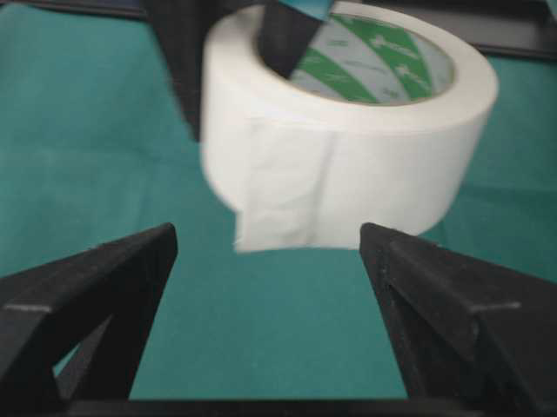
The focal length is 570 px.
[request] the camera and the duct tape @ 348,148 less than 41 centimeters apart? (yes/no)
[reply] Yes.
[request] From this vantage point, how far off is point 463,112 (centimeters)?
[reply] Around 22.4 centimeters.
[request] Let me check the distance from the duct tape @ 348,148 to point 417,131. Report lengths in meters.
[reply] Around 0.027 meters.
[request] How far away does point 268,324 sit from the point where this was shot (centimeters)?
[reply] Around 41.1 centimeters.
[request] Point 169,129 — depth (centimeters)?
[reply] Around 56.9 centimeters.
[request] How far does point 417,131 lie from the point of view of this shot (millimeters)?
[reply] Around 212 millimeters.
